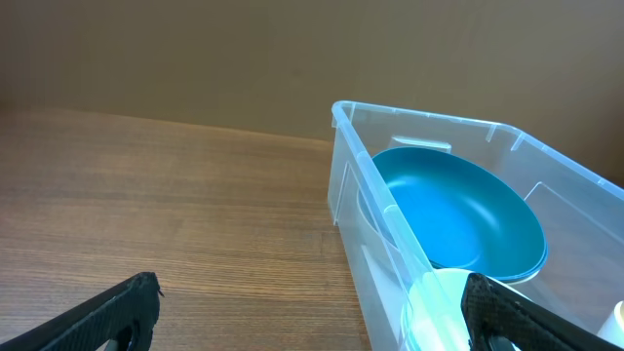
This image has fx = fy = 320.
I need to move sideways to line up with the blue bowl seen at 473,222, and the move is 20.2 cm to the right.
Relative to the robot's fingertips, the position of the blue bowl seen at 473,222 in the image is higher.
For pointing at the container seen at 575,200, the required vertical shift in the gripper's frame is down.
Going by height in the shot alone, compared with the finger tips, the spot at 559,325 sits lower.
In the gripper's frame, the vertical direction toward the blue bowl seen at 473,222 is down.
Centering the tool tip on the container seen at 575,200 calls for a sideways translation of 28.9 cm to the right.
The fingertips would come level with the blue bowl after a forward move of 25.9 cm.
